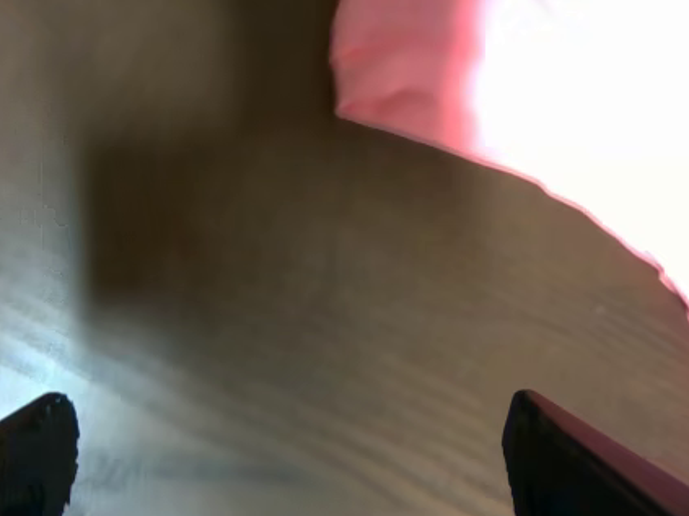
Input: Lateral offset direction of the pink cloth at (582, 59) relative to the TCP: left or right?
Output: right
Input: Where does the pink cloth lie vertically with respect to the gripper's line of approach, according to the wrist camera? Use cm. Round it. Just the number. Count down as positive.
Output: -4
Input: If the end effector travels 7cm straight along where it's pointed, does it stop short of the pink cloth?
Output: yes
